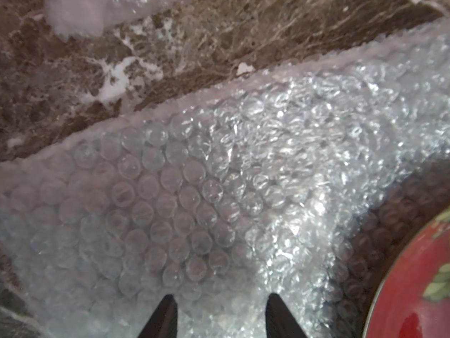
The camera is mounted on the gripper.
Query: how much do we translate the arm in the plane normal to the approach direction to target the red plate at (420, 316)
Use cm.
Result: right by 10.0 cm and down by 2.7 cm
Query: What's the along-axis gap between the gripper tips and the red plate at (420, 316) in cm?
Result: 1.4 cm
